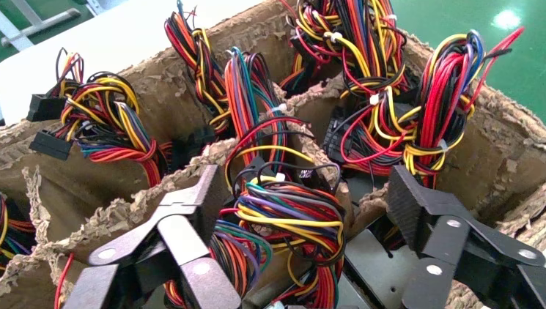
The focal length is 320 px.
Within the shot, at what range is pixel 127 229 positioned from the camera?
0.220m

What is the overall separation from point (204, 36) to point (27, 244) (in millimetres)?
211

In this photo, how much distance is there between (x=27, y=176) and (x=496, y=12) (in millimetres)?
1915

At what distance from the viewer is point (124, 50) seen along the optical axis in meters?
0.746

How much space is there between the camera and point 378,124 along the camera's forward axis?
0.654 feet

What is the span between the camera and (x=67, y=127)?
0.233 meters

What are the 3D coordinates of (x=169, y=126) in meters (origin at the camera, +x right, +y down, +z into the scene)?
(-0.095, -0.026, 0.300)

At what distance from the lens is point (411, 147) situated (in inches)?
7.18

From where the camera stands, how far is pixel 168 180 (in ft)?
0.730

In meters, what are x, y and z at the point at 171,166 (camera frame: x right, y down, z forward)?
(-0.090, 0.011, 0.289)

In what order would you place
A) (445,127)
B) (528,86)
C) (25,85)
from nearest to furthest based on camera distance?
(445,127) → (25,85) → (528,86)

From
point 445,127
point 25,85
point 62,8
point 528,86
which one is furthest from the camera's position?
point 62,8

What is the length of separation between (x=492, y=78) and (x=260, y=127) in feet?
4.739

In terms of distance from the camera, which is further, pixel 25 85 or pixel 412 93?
pixel 25 85

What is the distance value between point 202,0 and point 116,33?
0.226 meters

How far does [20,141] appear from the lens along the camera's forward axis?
241 millimetres

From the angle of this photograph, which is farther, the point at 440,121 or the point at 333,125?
the point at 333,125

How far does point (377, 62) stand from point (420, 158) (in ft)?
0.251

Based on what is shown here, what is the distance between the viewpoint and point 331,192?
191mm

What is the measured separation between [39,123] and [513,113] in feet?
1.043

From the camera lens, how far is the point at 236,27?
0.918 feet

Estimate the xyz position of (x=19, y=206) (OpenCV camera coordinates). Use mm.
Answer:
(-203, 42, 261)

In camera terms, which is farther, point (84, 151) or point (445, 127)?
point (84, 151)
